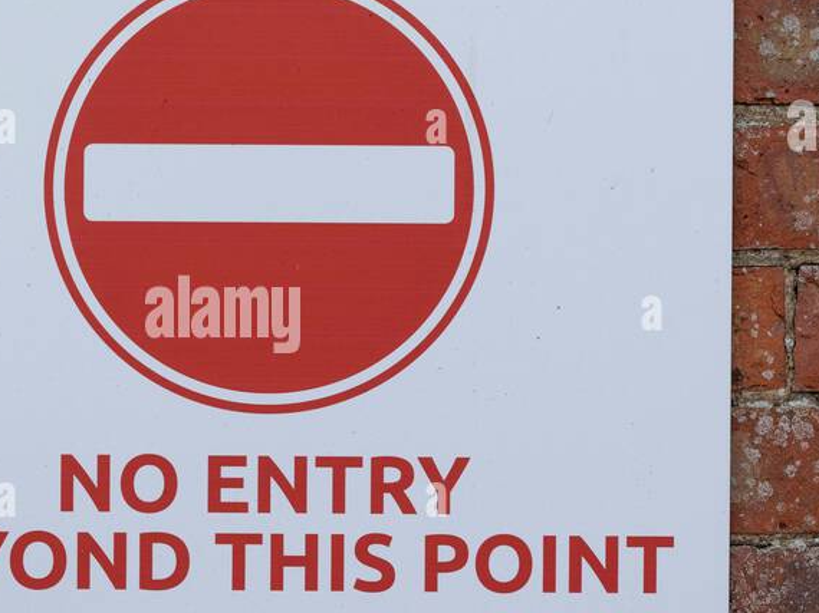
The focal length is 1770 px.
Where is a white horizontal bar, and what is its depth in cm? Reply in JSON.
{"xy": [272, 181], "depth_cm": 103.3}
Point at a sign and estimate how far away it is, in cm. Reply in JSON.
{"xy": [265, 329], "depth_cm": 103.1}
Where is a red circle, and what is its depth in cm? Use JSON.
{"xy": [272, 99], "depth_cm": 103.4}
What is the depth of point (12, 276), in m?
1.038
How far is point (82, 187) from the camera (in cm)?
103.4
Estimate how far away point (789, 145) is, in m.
1.040
